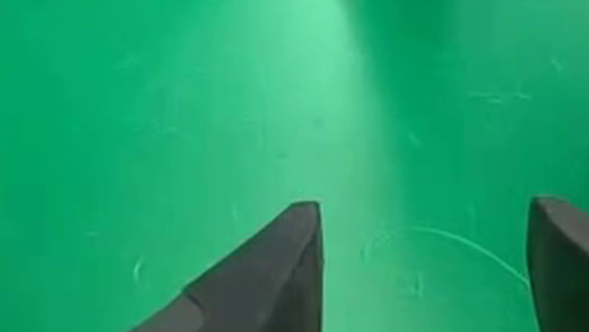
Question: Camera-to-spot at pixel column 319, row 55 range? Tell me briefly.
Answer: About 451 millimeters.

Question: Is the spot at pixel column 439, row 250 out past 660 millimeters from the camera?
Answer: no

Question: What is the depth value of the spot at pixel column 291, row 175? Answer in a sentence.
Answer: It's about 401 millimeters away.

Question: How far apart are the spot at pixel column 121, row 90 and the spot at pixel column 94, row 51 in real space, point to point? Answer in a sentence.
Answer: It comes to 34 millimeters.

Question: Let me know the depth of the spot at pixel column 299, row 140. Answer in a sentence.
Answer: I'd say 414 millimeters.

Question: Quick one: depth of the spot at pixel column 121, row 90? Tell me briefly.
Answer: Around 421 millimeters.

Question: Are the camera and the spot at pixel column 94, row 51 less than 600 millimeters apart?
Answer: yes

